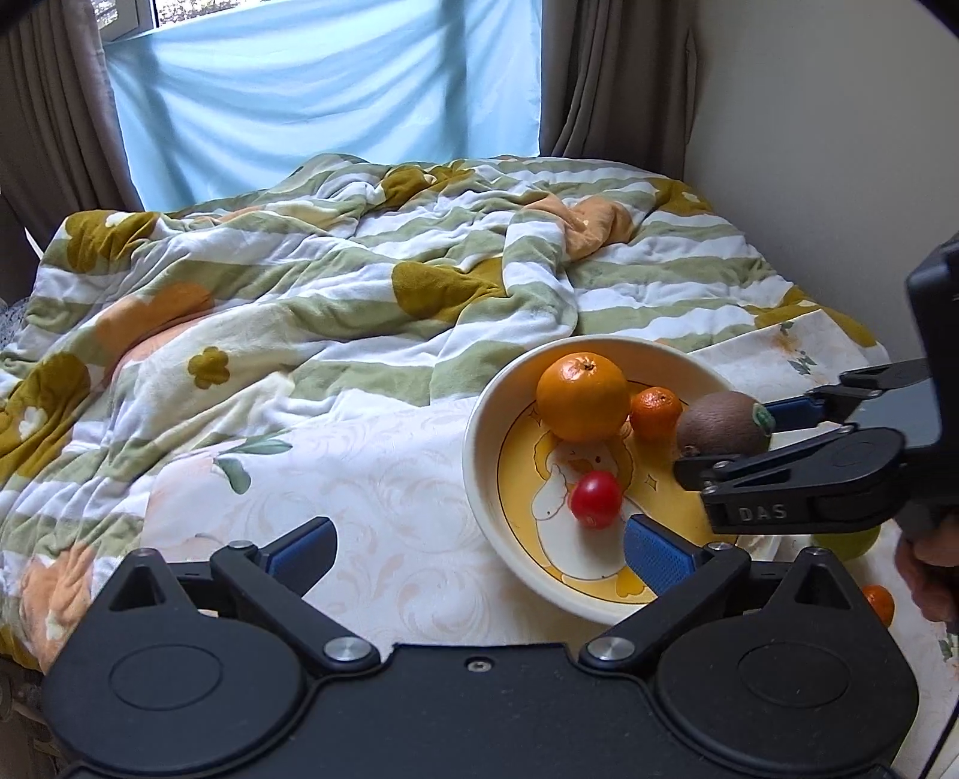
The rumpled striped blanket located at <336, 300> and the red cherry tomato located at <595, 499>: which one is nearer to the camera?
the red cherry tomato

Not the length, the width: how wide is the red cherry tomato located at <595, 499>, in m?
0.030 metres

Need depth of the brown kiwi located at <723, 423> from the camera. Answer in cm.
21.1 centimetres

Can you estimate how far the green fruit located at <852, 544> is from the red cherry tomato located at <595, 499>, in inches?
7.0 inches

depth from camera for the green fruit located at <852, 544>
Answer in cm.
19.7 centimetres

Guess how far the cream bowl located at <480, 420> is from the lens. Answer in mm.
254 millimetres

